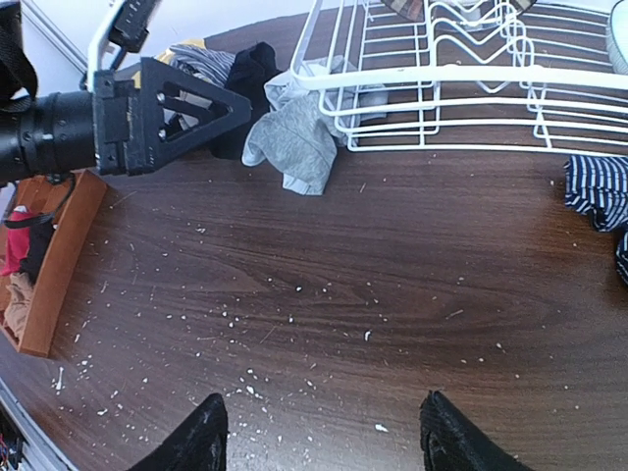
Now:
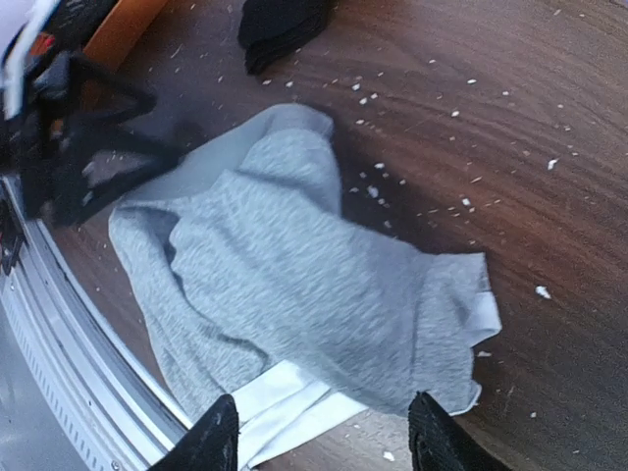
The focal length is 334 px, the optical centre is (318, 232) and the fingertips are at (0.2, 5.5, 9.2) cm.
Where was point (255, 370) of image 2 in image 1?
out of view
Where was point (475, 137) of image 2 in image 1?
[307, 334]
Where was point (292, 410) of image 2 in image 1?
out of view
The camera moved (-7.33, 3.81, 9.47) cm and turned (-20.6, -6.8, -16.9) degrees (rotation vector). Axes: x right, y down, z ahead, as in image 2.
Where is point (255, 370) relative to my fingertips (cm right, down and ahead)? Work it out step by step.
Match in image 1: out of view, so can't triangulate
Estimated depth ≈ 16.7 cm
Right of the camera ≈ -3.4 cm
Down from the camera ≈ 7.4 cm
From the fingertips = (right, down, depth) - fingertips = (-3.4, 7.4, 16.7) - (0.2, 5.5, 9.2) = (-3.6, 1.9, 7.5) cm
Between the fingers? no
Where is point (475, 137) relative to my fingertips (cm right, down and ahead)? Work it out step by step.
Match in image 1: (307, 334)
Lens distortion: too large to triangulate
Estimated depth ≈ 16.4 cm
Right of the camera ≈ 8.6 cm
Down from the camera ≈ -5.2 cm
From the fingertips = (right, down, depth) - fingertips = (8.6, -5.2, 16.4) - (0.2, 5.5, 9.2) = (8.4, -10.7, 7.2) cm
Between the fingers? no
